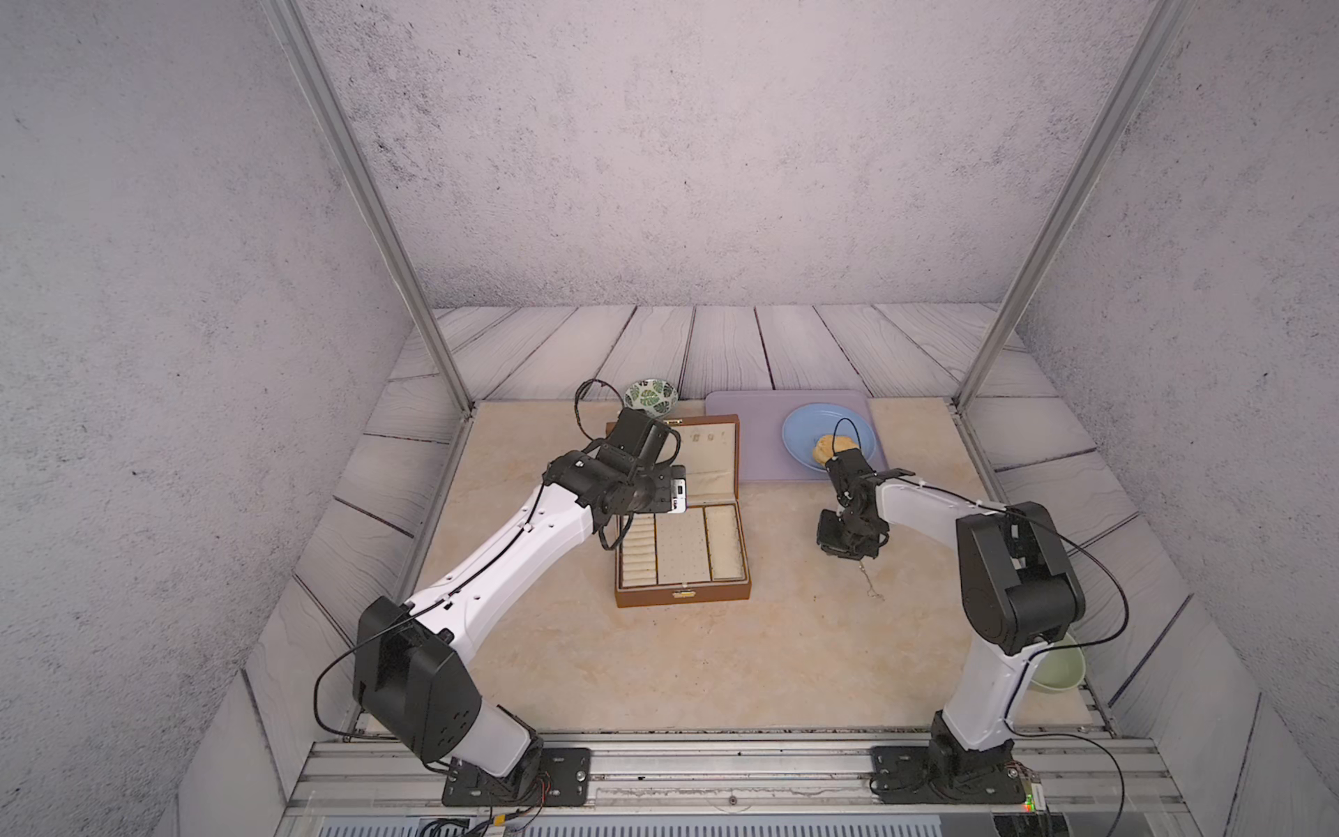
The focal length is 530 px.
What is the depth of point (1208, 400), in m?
0.68
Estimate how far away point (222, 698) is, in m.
0.62
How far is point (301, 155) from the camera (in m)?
0.76
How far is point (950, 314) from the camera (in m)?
1.09
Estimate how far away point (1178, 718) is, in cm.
74.2
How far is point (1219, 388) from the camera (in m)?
0.67
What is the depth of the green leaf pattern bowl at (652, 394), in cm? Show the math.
Opposite edges: (628, 384), (675, 403)
Physical span ≈ 11.7 cm
Span in the image = √((675 − 628)² + (403 − 384)²) = 51 px
Depth = focal length × physical span / span in the image = 530 × 11.7 / 51 = 121.6 cm
